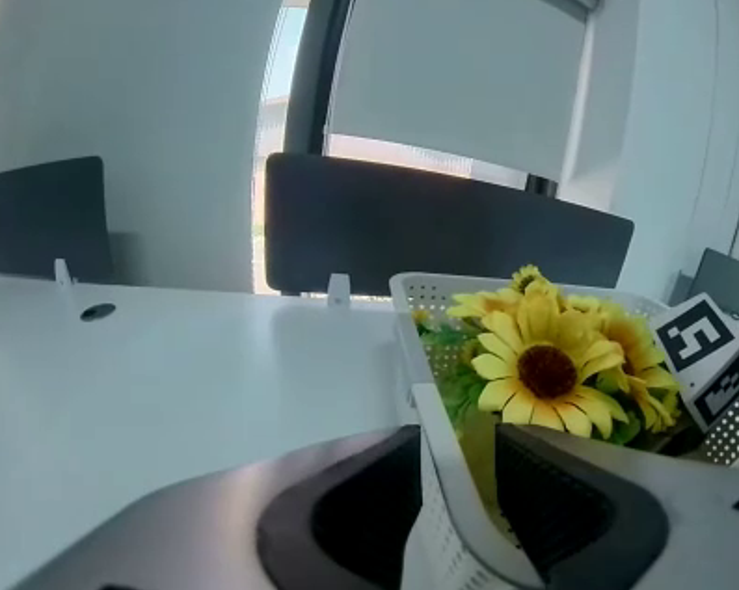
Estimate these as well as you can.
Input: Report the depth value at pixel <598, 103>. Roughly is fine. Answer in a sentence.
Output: Seen from the camera, pixel <598, 103> lies at a depth of 52 centimeters.
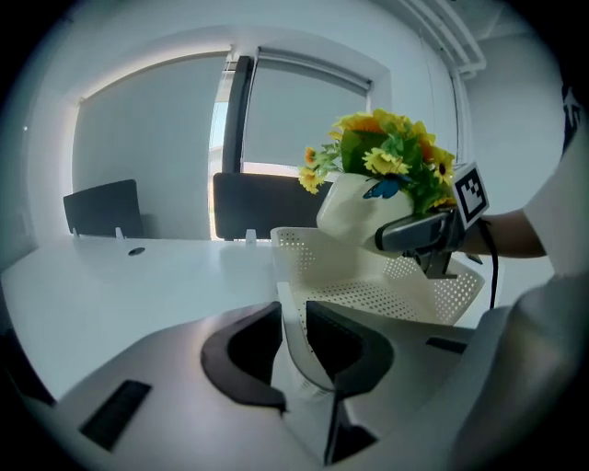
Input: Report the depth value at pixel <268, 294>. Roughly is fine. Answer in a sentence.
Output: Seen from the camera, pixel <268, 294> lies at a depth of 29 centimeters.
